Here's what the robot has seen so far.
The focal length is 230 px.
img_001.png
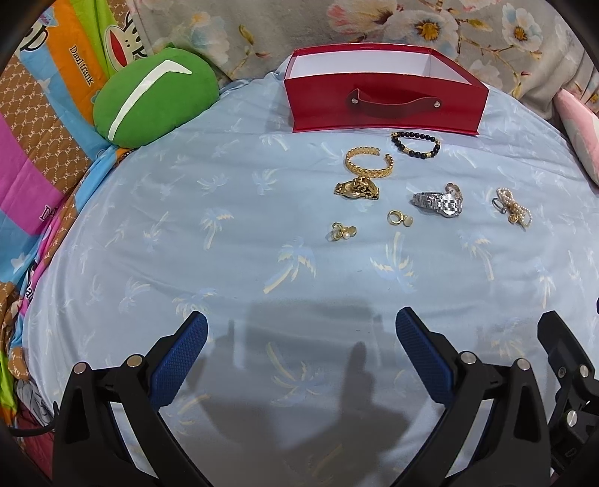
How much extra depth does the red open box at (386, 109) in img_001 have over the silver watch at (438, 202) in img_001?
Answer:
About 5.7 cm.
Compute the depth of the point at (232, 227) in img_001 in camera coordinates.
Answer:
About 22.5 cm.
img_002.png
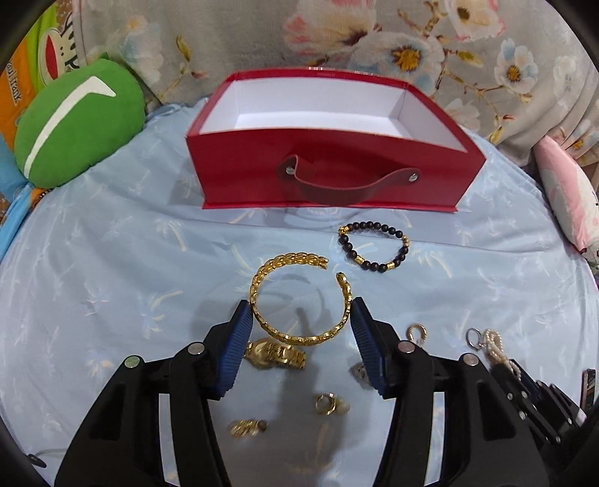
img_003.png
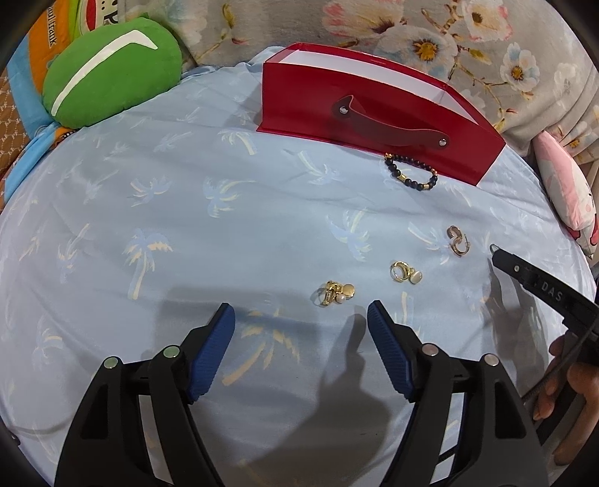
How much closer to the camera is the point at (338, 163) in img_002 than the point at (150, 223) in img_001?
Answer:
5.0 cm.
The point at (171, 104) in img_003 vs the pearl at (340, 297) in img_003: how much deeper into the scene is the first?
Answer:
About 16.5 cm.
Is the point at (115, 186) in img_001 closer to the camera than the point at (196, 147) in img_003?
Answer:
No.
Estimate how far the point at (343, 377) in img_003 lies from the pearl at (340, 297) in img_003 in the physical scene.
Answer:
About 4.8 cm.
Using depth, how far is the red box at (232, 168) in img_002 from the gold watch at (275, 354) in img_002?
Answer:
About 16.3 cm.
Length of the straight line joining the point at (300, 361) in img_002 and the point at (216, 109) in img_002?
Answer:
About 28.7 cm.
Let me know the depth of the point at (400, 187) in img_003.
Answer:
About 22.1 cm.
